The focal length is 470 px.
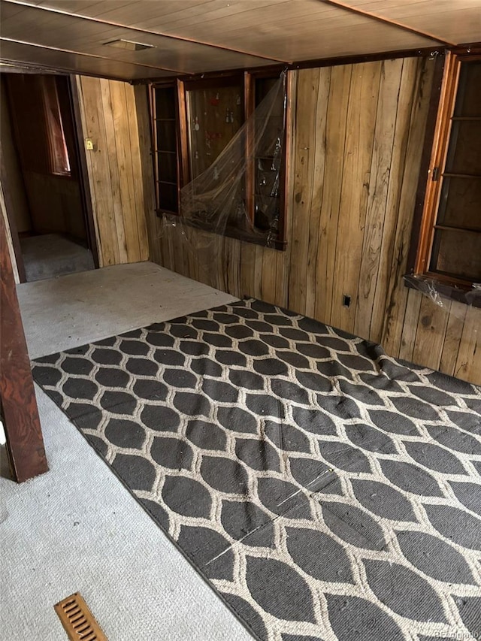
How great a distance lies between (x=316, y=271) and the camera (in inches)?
133

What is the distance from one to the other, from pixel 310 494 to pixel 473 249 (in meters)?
1.64

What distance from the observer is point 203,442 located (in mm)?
2184

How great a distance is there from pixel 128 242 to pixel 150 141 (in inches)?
41.2

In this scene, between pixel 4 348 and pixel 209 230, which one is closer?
pixel 4 348

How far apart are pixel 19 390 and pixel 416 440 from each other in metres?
1.76

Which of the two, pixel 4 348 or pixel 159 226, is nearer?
pixel 4 348

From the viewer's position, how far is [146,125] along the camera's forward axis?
14.9 ft

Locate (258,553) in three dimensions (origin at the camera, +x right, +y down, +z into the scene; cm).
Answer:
(6, 81, 163)

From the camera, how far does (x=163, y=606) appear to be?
144cm

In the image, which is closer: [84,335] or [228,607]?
[228,607]

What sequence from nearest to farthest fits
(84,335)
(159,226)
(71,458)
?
(71,458)
(84,335)
(159,226)

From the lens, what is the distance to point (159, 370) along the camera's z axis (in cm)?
282

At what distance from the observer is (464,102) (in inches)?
96.0

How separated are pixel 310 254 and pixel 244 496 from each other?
77.9 inches

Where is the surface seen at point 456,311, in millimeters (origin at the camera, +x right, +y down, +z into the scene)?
(1218, -51, 2631)

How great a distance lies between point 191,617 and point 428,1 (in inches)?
84.3

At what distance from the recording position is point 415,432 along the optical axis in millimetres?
2264

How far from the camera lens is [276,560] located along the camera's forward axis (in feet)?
5.25

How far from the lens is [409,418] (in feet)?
7.77

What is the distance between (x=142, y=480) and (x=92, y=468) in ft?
0.79

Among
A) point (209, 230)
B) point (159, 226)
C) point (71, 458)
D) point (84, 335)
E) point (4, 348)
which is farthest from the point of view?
point (159, 226)

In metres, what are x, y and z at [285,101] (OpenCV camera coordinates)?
(0.31, -1.48, 3.15)
